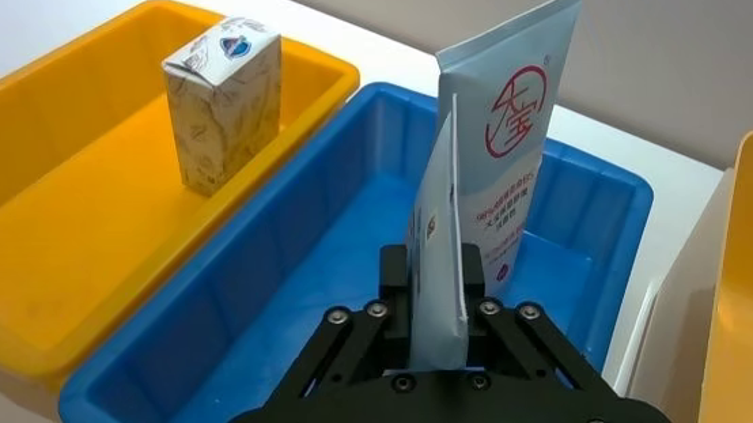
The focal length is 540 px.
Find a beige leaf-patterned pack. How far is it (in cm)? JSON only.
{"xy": [220, 104], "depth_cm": 27.0}
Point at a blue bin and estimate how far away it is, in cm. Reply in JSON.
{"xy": [287, 302], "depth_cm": 29.2}
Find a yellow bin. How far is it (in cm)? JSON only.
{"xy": [55, 221], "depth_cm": 32.3}
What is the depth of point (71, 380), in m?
0.194
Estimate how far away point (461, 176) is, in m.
0.190
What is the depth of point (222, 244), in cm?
24.2
